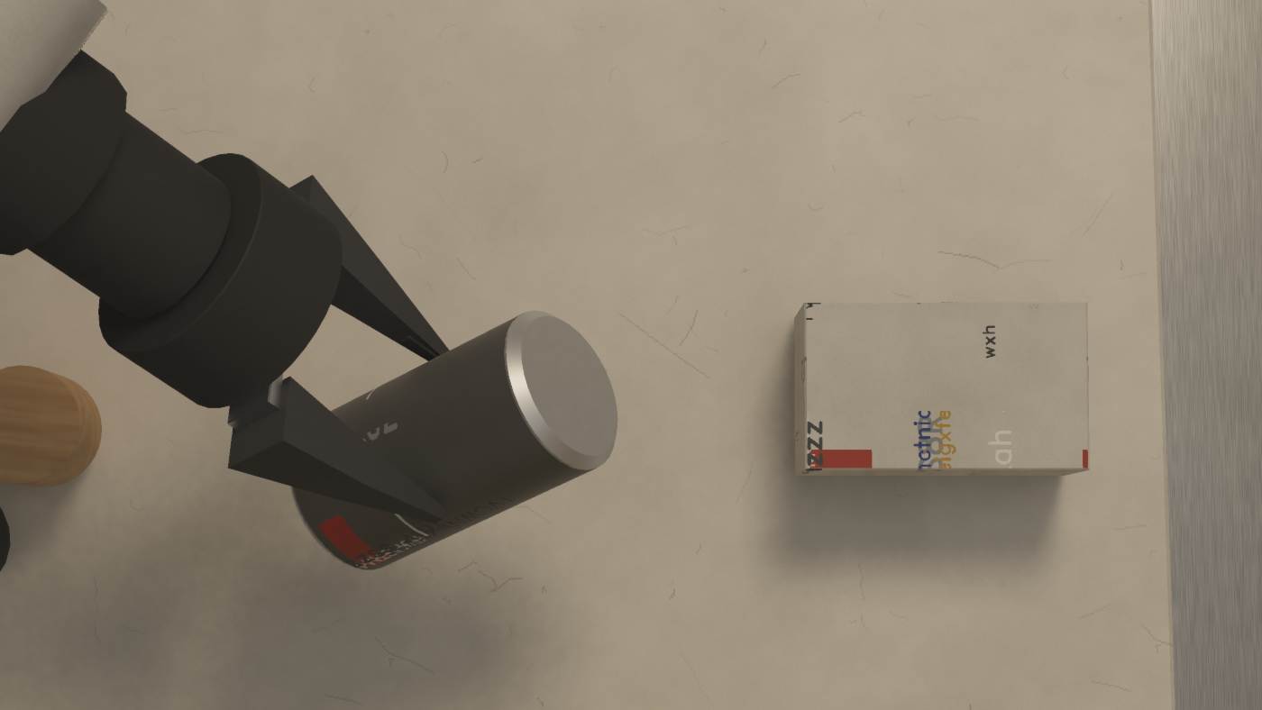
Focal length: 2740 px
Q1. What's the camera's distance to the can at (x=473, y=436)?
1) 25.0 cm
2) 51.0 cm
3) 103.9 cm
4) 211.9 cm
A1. 3) 103.9 cm

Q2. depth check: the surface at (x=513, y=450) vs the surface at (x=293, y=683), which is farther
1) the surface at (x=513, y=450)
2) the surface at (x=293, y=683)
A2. 2) the surface at (x=293, y=683)

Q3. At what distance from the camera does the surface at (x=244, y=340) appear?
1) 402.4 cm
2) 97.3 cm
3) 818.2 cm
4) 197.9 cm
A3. 2) 97.3 cm

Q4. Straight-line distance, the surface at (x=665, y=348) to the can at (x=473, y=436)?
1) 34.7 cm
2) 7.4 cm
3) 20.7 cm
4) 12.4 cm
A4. 3) 20.7 cm

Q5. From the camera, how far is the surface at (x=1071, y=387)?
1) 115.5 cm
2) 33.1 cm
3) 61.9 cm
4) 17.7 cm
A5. 1) 115.5 cm

